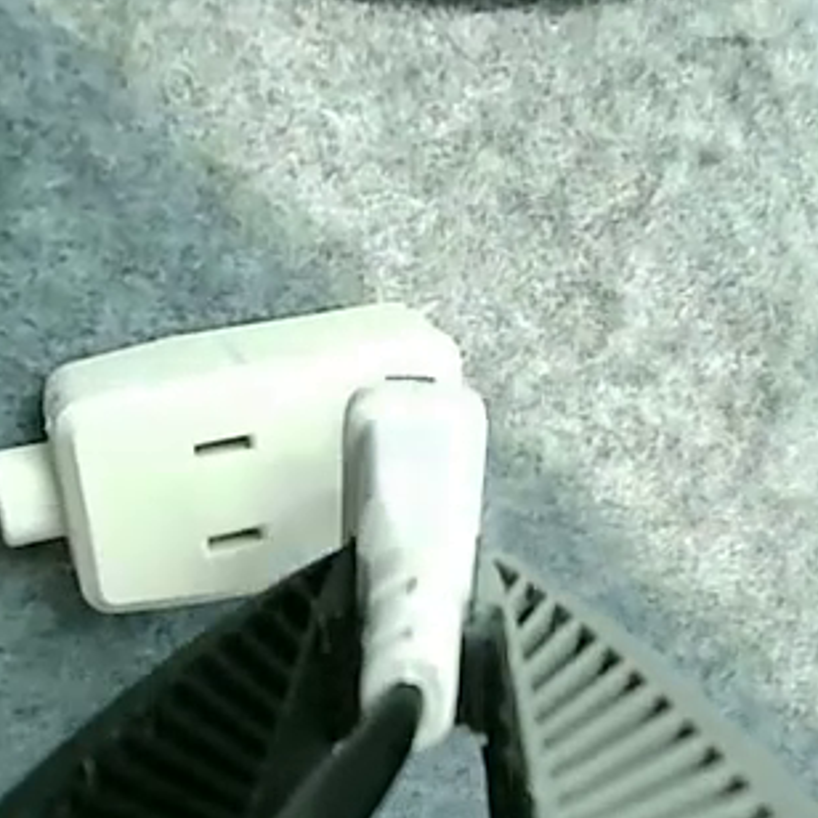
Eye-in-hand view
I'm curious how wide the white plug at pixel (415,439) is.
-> 1.2 cm
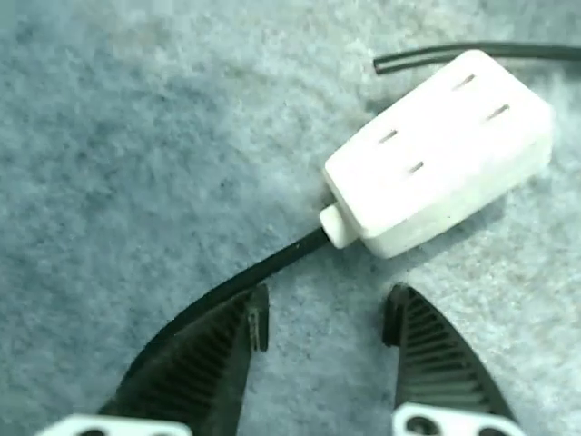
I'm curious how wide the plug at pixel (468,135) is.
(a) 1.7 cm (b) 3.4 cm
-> b
